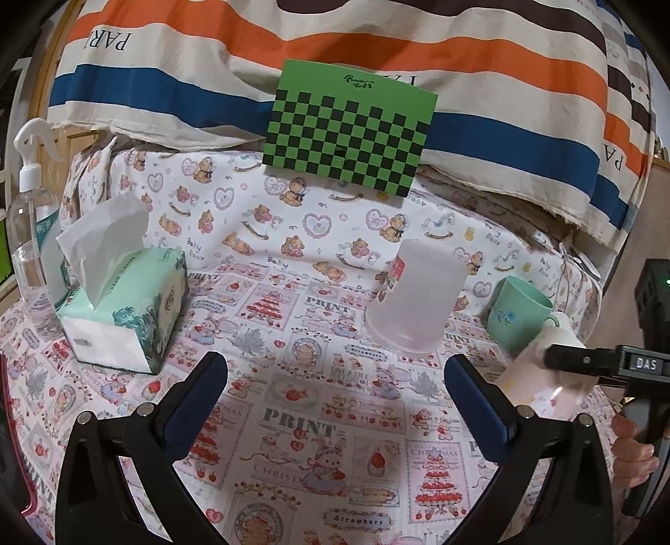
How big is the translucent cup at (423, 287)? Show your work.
Real span ≈ 11.9 cm
Edge pixels: (391, 349), (443, 250)
Span in the image = √((443 − 391)² + (349 − 250)²) = 112 px
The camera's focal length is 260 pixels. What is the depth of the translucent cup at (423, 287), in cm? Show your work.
Depth = focal length × real span ÷ span in the image = 260 × 11.9 ÷ 112 = 27.6 cm
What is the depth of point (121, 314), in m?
0.134
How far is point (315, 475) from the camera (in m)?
0.132
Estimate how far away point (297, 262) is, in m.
0.346
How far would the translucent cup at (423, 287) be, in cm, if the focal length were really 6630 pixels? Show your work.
Depth = focal length × real span ÷ span in the image = 6630 × 11.9 ÷ 112 = 704.4 cm
